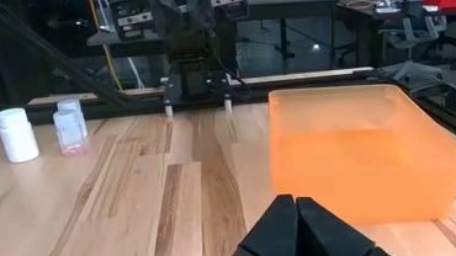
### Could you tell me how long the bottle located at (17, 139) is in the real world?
7.4 cm.

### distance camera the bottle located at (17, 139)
56.2 cm.

